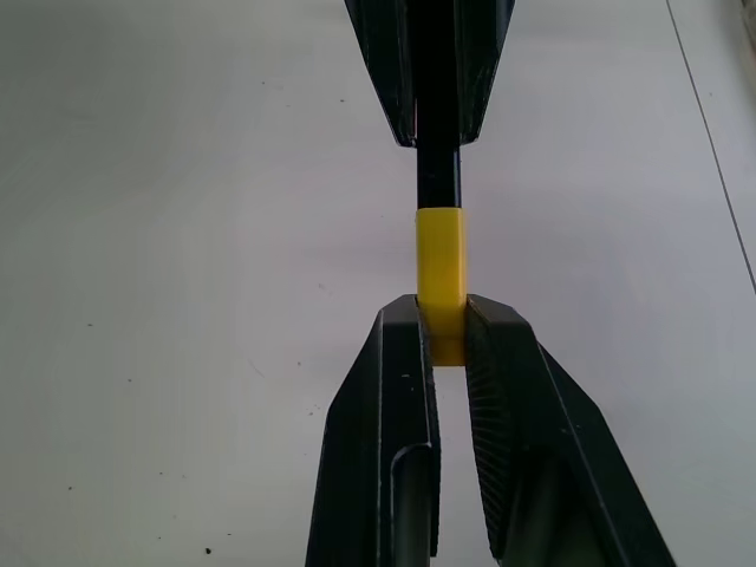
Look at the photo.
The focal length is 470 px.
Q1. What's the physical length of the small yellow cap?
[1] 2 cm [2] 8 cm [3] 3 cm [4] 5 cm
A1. 3

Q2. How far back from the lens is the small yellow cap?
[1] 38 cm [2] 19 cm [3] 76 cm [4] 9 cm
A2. 4

